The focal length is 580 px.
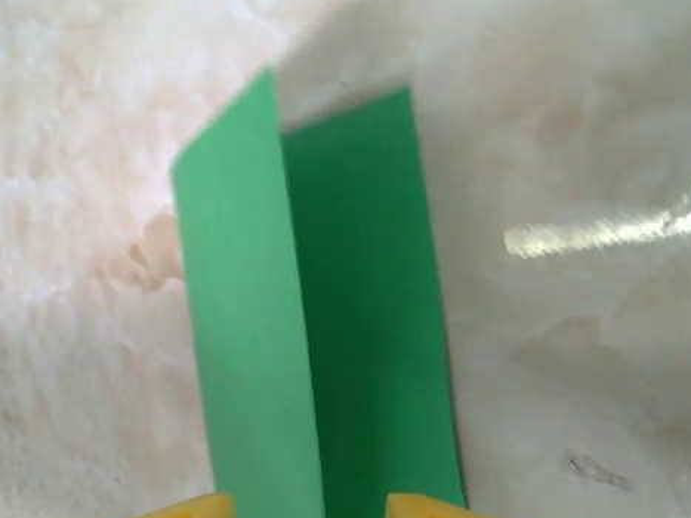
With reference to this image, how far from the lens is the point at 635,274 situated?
108 mm

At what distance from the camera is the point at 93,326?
26.0 cm

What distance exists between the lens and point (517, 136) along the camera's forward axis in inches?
4.71

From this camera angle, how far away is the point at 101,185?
23.7cm

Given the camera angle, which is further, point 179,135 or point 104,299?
point 104,299

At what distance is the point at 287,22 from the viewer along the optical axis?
15.7 centimetres

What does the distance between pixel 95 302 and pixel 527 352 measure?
0.660ft

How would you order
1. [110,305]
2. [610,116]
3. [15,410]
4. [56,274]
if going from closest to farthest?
1. [610,116]
2. [110,305]
3. [56,274]
4. [15,410]

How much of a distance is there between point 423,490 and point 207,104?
0.425ft

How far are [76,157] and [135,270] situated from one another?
0.206 feet

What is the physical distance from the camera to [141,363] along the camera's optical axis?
0.234 m

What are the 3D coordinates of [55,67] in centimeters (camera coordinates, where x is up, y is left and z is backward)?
(8.4, 12.7, -25.2)

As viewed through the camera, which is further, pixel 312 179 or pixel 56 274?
pixel 56 274

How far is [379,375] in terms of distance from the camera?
0.148m

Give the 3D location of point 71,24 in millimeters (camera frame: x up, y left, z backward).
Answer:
(96, 112, -236)

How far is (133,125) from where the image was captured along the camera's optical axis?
214 millimetres

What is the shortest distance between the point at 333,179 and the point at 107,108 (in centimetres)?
12.3

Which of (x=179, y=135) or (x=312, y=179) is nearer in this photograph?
(x=312, y=179)

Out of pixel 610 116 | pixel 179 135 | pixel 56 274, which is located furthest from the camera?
pixel 56 274

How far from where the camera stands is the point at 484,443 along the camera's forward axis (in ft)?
0.431

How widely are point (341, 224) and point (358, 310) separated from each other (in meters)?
0.023

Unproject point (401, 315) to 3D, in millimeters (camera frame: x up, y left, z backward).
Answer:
(-14, -13, -142)

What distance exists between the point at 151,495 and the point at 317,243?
0.520 feet
